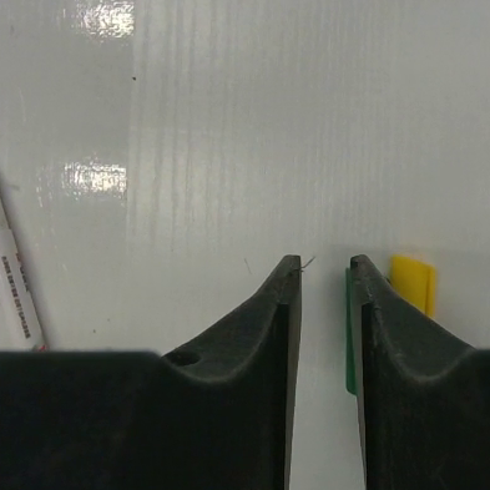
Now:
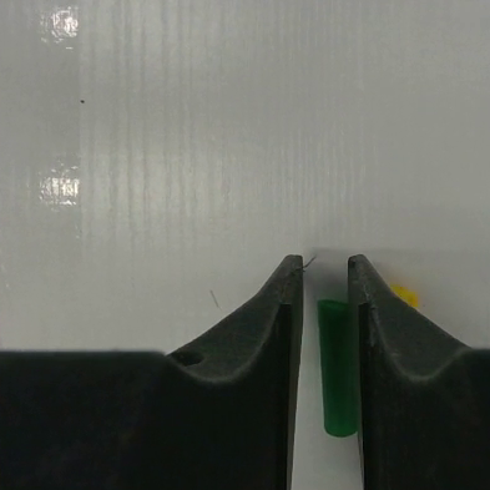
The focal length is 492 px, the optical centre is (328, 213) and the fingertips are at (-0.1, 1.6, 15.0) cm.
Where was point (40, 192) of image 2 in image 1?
[91, 163]
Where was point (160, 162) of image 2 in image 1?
[203, 137]
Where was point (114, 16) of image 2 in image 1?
[167, 1]
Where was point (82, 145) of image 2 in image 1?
[132, 118]
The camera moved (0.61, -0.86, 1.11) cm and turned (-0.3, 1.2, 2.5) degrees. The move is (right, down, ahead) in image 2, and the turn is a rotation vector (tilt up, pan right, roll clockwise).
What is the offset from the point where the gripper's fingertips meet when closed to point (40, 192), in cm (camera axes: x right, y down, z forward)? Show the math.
Match in image 1: (91, 163)
Lens distortion: small
With the camera's turn undone = (91, 163) rotated by (0.3, -1.2, -2.5) degrees = (76, 171)
Parallax in x = 76 - 40 = 36 px
Pixels from centre = 76 - 328 = -252 px
Depth = (focal length · move right - pixels from centre · move ahead) / parallax = (492 · 0.61 - (-252) · 1.11) / 36 = (300.12 - (-279.72)) / 36 = 579.84 / 36 = 16.1 cm
Right of the camera ≈ -9.6 cm
Down from the camera ≈ -0.7 cm
Offset = (right, down, depth) - fingertips = (-9.6, -0.7, 16.1) - (-0.1, 1.6, 15.0) = (-9.5, -2.3, 1.1) cm
Would the fingertips close on that exact spot? no
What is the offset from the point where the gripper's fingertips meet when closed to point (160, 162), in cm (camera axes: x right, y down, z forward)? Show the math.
Match in image 1: (203, 137)
Lens distortion: small
With the camera's turn undone = (203, 137) rotated by (0.3, -1.2, -2.5) degrees = (189, 140)
Parallax in x = 189 - 160 = 29 px
Pixels from centre = 189 - 328 = -139 px
Depth = (focal length · move right - pixels from centre · move ahead) / parallax = (492 · 0.61 - (-139) · 1.11) / 29 = (300.12 - (-154.29)) / 29 = 454.41 / 29 = 15.7 cm
Right of the camera = (x - centre x) · depth / focal length = (160 - 328) · 15.7 / 492 = -5.4 cm
Down from the camera = (y - centre y) · depth / focal length = (162 - 213) · 15.7 / 492 = -1.6 cm
Offset = (right, down, depth) - fingertips = (-5.4, -1.6, 15.7) - (-0.1, 1.6, 15.0) = (-5.3, -3.2, 0.7) cm
Would the fingertips close on that exact spot? no
